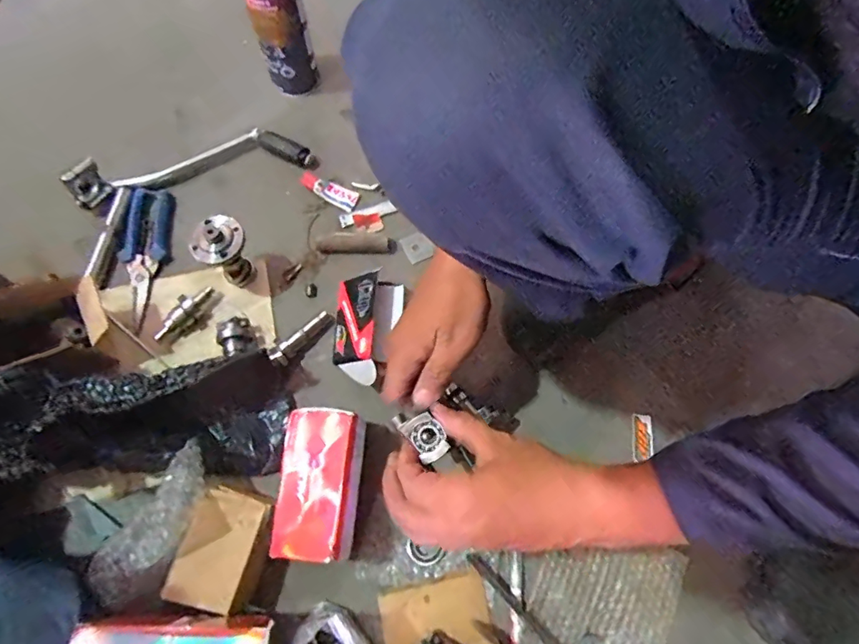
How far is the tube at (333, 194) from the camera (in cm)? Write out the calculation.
Edges: (299, 179), (357, 204)
Physical size across the view ≈ 7.9 cm
Size in pixels = √((357 - 299)² + (204 - 179)²) = 63 px
Focal length ≈ 490 px
Distance from the camera = focal length × physical size / size in pixels = 490 × 7.9 / 63 = 61.4 cm
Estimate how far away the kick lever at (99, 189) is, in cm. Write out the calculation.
Edges: (67, 189), (302, 145)
Physical size across the view ≈ 29.0 cm
Size in pixels = √((302 - 67)² + (189 - 145)²) = 239 px
Distance from the camera = focal length × physical size / size in pixels = 490 × 29.0 / 239 = 59.5 cm
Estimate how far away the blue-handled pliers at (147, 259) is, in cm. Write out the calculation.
Edges: (151, 189), (137, 331)
Physical size across the view ≈ 16.6 cm
Size in pixels = √((151 - 137)² + (331 - 189)²) = 143 px
Distance from the camera = focal length × physical size / size in pixels = 490 × 16.6 / 143 = 56.9 cm
